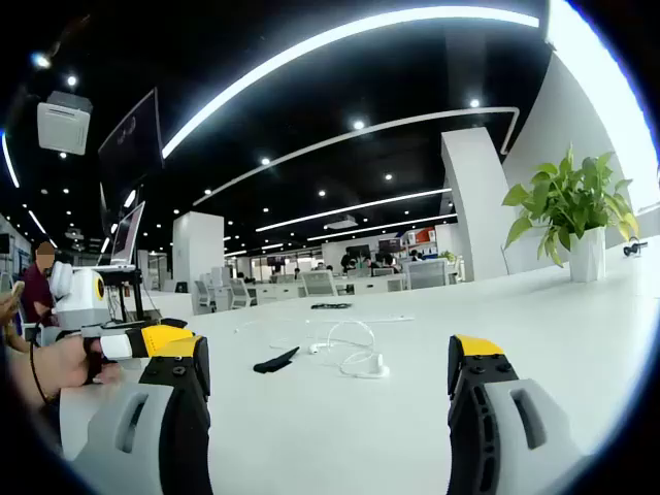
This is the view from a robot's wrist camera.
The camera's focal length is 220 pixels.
Find the distance between the strap at pixel (277, 360) and the camera. Measure in centimetres.
28.3 centimeters
How far does the camera sit from the earphones at pixel (380, 370) (centimetres)?
23.1 centimeters
which one is more distant point (290, 419) or point (300, 168)
point (300, 168)
how much further back is point (320, 208) compared to point (274, 286)
Measure in centimetres.
229.1 centimeters
what is distance of point (338, 406) to the camera
Measure in centimetres.
17.0 centimeters
How far does the camera sit from point (298, 109) (centimetres)?
233.9 centimeters
How far from the camera would you say point (381, 421) is (centimetres)?
13.8 centimeters
Quick check: how far is the strap at pixel (277, 360) from the earphones at pixel (380, 370) (centimetres)?
14.8 centimeters
